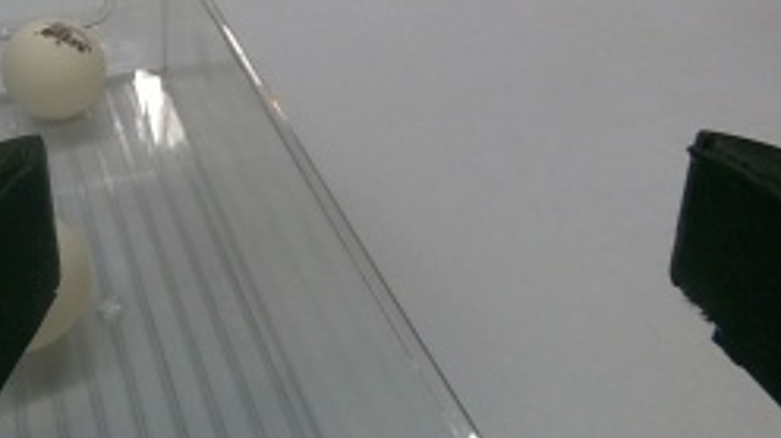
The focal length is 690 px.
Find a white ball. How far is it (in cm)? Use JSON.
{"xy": [51, 64], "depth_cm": 26.1}
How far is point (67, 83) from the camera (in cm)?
26.5
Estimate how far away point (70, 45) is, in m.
0.264
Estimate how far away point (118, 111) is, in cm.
29.2
